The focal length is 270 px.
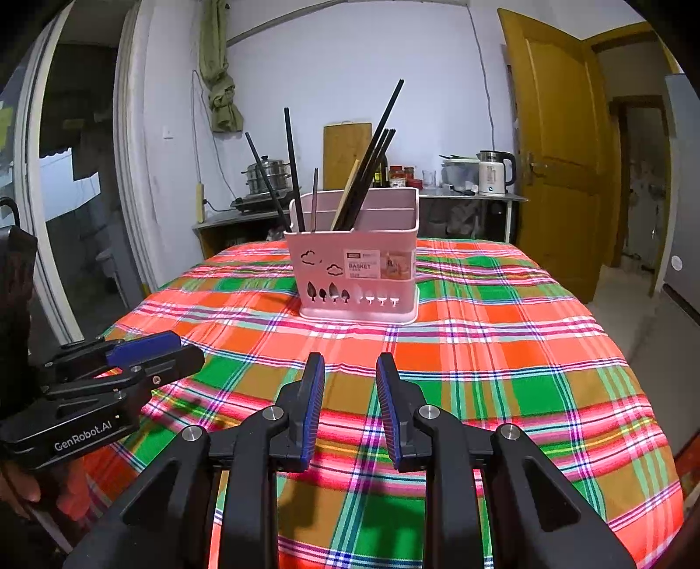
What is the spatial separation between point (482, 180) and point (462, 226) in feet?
1.36

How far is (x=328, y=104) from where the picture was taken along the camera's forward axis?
142.1 centimetres

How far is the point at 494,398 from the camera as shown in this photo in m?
0.18

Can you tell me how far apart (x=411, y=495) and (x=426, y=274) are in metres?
0.32

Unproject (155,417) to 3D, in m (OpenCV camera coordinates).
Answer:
(-0.184, 0.118, 0.188)

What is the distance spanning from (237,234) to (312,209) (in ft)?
4.63

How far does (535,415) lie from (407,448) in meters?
0.17

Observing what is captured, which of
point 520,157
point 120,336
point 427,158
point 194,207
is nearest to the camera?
point 120,336

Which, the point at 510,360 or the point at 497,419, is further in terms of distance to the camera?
the point at 510,360

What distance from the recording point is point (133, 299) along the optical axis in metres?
1.64

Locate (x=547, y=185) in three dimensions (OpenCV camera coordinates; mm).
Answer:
(1132, -615, 1127)

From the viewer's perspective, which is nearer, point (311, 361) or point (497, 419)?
point (311, 361)

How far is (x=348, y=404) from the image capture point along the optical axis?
0.673 ft

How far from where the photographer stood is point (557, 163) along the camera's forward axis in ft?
3.46

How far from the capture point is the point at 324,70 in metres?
1.30

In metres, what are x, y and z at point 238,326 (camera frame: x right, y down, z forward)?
(-0.139, 0.041, 0.320)

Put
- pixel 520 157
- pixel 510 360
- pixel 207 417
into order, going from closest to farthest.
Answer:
pixel 207 417 < pixel 510 360 < pixel 520 157

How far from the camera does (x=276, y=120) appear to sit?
1.49 meters

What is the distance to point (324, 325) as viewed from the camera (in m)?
0.31

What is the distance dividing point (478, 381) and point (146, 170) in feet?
4.97

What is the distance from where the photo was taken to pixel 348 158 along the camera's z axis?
1532 millimetres

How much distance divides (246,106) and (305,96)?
0.43 metres

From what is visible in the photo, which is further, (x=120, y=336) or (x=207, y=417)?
(x=120, y=336)
